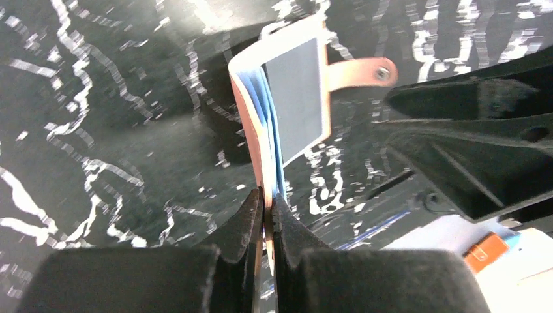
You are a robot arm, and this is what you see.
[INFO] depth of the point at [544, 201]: 150 millimetres
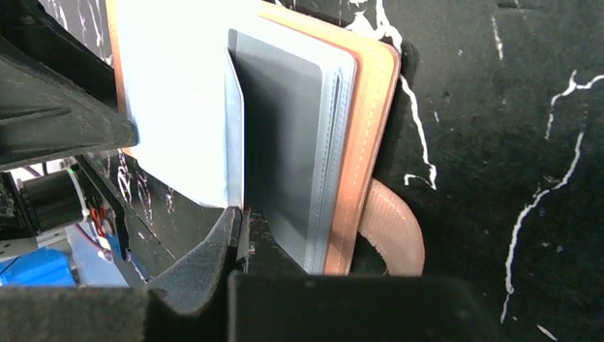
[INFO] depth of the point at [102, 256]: 516 millimetres
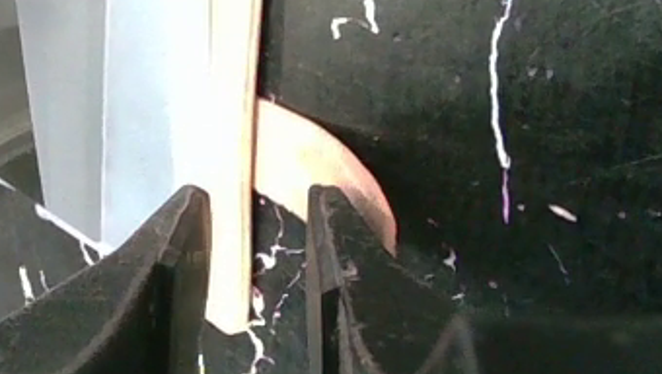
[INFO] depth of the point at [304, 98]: 162 millimetres
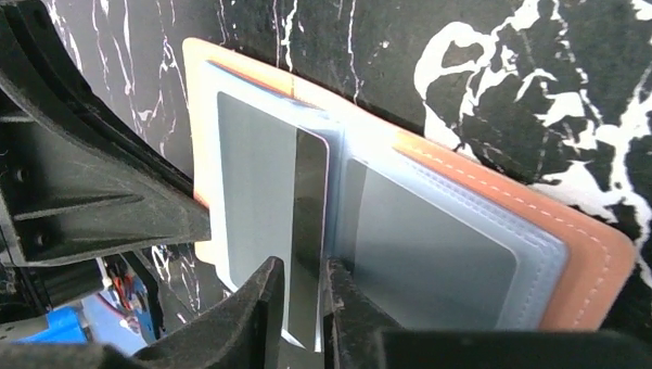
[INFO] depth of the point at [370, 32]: 122 millimetres
